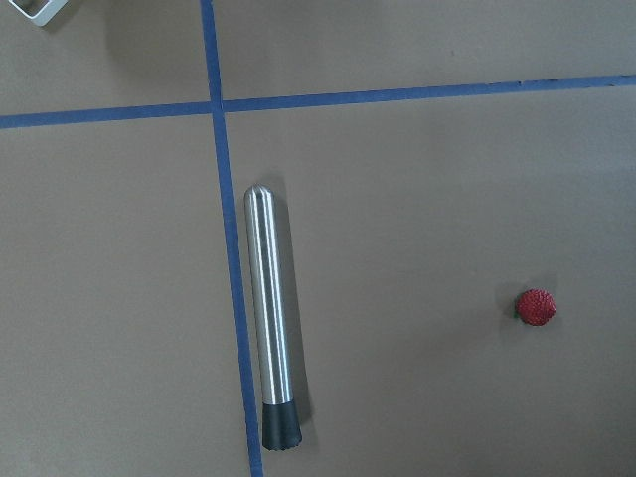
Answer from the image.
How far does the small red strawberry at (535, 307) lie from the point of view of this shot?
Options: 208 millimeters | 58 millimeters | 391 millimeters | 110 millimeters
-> 391 millimeters
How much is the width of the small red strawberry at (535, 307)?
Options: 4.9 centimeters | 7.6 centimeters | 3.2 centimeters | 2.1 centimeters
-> 3.2 centimeters
